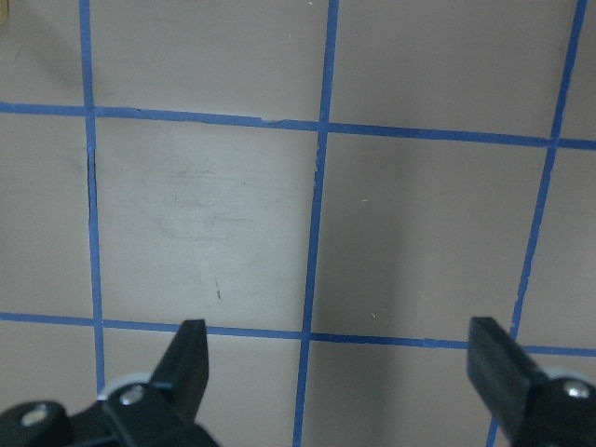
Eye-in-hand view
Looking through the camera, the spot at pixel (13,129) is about 17.7 inches away.
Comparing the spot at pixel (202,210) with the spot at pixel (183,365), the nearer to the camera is the spot at pixel (183,365).
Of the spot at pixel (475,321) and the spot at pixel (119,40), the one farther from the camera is the spot at pixel (119,40).
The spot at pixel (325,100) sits 17.4 inches from the camera.
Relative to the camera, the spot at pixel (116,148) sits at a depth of 17.9 inches.
